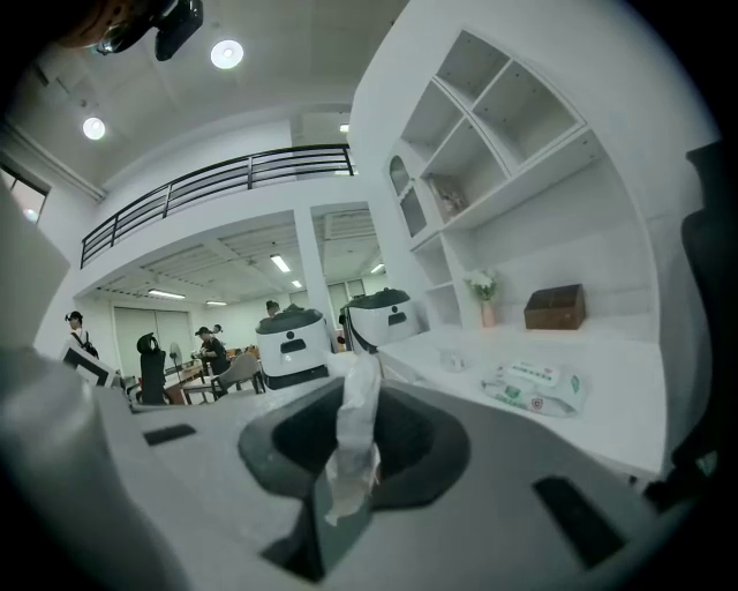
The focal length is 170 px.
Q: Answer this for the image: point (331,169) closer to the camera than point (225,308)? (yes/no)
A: Yes.
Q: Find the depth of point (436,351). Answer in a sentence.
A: The range from the camera to point (436,351) is 0.64 m.
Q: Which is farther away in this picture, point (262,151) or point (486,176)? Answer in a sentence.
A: As for point (262,151) and point (486,176), the farther away is point (262,151).
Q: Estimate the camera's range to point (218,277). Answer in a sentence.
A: Point (218,277) lies at roughly 3.48 m from the camera.
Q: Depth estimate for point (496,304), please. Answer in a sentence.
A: Point (496,304) lies at roughly 0.72 m from the camera.
